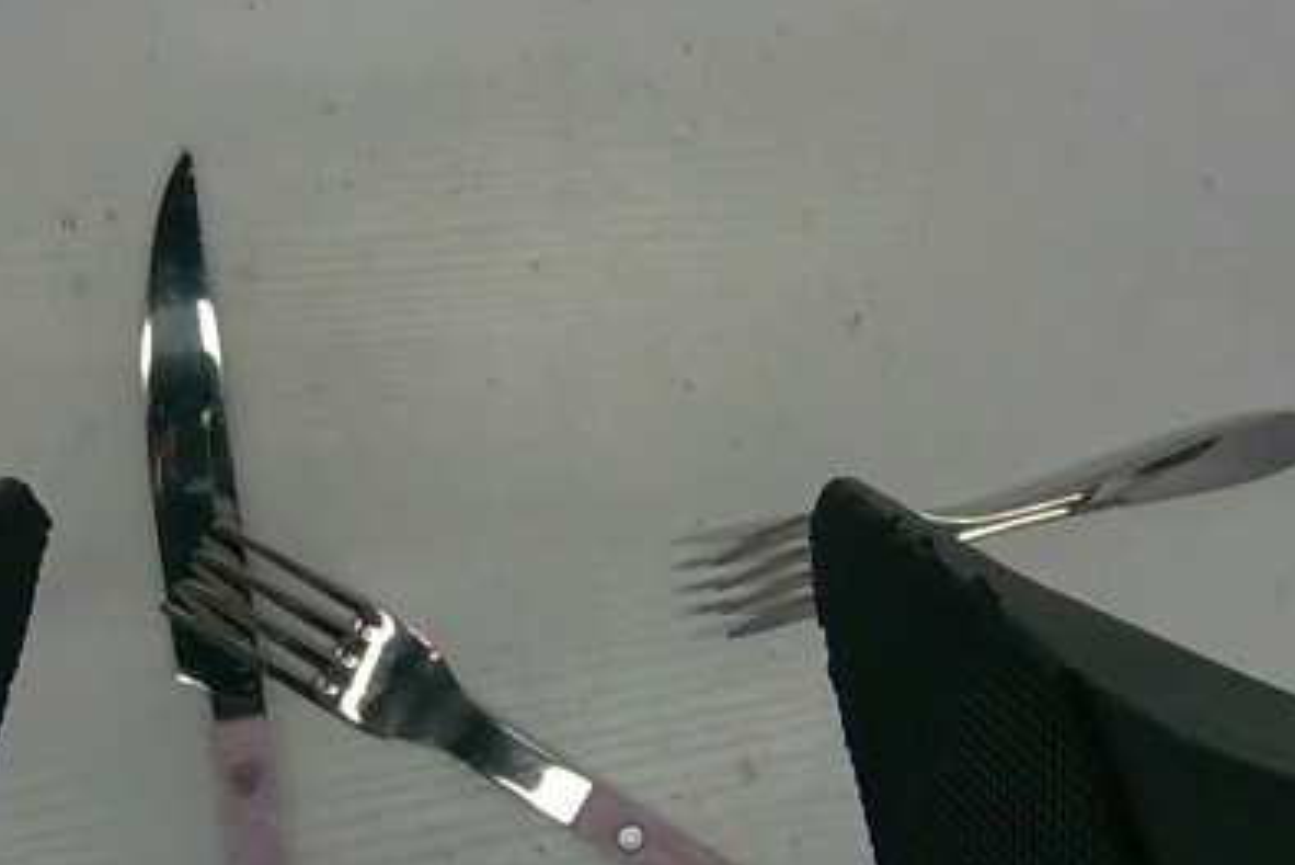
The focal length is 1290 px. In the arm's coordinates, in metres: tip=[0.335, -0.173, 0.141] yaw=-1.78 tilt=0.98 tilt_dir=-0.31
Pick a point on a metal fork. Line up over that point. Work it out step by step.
Metal fork: pixel (267, 606)
Spot straight below the gripper: (340, 554)
Offset right in the image ~ -0.015 m
Offset up in the image ~ -0.011 m
Image right, in the arm's axes = (cos(yaw), sin(yaw)) = (cos(-1.78), sin(-1.78)) = (-0.208, -0.978)
Image up, in the arm's axes = (-sin(yaw), cos(yaw)) = (0.978, -0.208)
Move = offset right * image right + offset up * image up = -0.015 * (-0.208, -0.978) + (-0.011) * (0.978, -0.208) = (-0.008, 0.017) m
Goal = tip + move = (0.335, -0.173) + (-0.008, 0.017) = (0.327, -0.156) m
Length of the move = sqrt((-0.008)**2 + 0.017**2) = 0.019 m
Lined up to begin with (within 0.02 m)? 0.019 < 0.02, so yes
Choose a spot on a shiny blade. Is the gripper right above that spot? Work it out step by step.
Shiny blade: pixel (179, 343)
Spot straight below the gripper: (340, 554)
Offset right in the image ~ -0.035 m
Offset up in the image ~ 0.044 m
Image right, in the arm's axes = (cos(yaw), sin(yaw)) = (cos(-1.78), sin(-1.78)) = (-0.208, -0.978)
Image up, in the arm's axes = (-sin(yaw), cos(yaw)) = (0.978, -0.208)
Move = offset right * image right + offset up * image up = -0.035 * (-0.208, -0.978) + 0.044 * (0.978, -0.208) = (0.050, 0.025) m
Goal = tip + move = (0.335, -0.173) + (0.050, 0.025) = (0.385, -0.148) m
Length of the move = sqrt(0.050**2 + 0.025**2) = 0.056 m
Lined up (within 0.02 m)? 0.056 >= 0.02, so no
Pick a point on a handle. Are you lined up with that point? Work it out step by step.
Handle: pixel (1224, 452)
Spot straight below the gripper: (340, 554)
Offset right in the image ~ 0.215 m
Offset up in the image ~ 0.024 m
Image right, in the arm's axes = (cos(yaw), sin(yaw)) = (cos(-1.78), sin(-1.78)) = (-0.208, -0.978)
Image up, in the arm's axes = (-sin(yaw), cos(yaw)) = (0.978, -0.208)
Move = offset right * image right + offset up * image up = 0.215 * (-0.208, -0.978) + 0.024 * (0.978, -0.208) = (-0.021, -0.215) m
Goal = tip + move = (0.335, -0.173) + (-0.021, -0.215) = (0.314, -0.388) m
Length of the move = sqrt((-0.021)**2 + (-0.215)**2) = 0.216 m
Lined up (within 0.02 m)? 0.216 >= 0.02, so no
